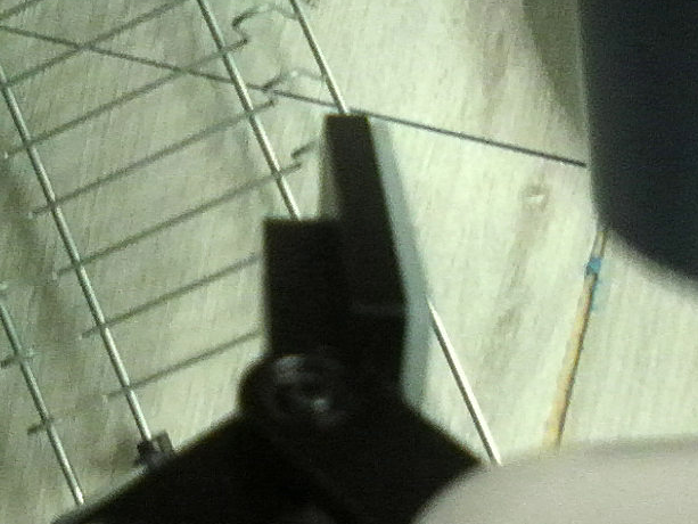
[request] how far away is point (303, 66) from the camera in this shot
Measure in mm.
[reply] 484 mm
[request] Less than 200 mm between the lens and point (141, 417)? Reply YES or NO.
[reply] NO
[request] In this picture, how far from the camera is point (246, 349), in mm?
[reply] 490 mm
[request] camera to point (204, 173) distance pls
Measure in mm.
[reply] 490 mm
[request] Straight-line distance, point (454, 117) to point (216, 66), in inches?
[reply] 3.8 in
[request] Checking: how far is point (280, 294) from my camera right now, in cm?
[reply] 12.5 cm
